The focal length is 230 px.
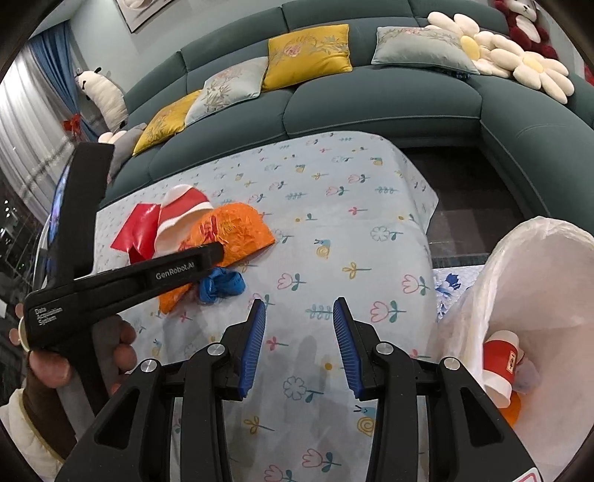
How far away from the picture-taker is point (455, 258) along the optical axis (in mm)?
592

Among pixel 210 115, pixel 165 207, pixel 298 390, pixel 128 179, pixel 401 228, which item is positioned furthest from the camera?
pixel 128 179

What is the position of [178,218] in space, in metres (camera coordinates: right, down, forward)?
(-0.137, -0.036, 0.236)

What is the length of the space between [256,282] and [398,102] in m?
0.695

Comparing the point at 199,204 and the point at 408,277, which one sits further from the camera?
the point at 199,204

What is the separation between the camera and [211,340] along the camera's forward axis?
17.1cm

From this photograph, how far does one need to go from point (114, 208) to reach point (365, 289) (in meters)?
0.682

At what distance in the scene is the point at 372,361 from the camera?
7.5 centimetres

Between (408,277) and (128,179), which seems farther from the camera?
(128,179)

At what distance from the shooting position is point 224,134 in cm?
74.2

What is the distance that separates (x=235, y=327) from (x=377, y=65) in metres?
0.989

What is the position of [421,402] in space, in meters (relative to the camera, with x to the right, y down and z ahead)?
(0.072, 0.089, 0.098)

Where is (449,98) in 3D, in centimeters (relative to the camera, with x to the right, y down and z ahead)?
(48.1, -48.1, 49.4)

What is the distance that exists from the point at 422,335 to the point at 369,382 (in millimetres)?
81

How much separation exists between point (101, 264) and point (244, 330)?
0.434 m

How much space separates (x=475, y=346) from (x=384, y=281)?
0.083 meters

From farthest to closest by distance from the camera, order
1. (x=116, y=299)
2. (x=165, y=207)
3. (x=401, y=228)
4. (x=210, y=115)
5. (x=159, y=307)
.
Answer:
(x=210, y=115)
(x=165, y=207)
(x=159, y=307)
(x=401, y=228)
(x=116, y=299)

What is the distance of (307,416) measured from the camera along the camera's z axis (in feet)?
0.382

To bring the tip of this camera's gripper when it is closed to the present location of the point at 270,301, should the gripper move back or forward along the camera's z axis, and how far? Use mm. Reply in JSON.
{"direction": "forward", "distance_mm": 49}

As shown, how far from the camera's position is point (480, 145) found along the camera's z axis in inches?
22.04

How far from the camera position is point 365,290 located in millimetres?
158

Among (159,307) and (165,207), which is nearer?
(159,307)

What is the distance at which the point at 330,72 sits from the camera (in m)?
0.708

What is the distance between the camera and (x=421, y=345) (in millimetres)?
120

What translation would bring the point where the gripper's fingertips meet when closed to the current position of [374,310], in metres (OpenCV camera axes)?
(0.051, 0.005, 0.018)

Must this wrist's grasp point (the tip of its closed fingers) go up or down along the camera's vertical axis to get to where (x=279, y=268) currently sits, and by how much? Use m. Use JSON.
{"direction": "up", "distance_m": 0.021}

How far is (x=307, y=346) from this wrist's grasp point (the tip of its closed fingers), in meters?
0.035
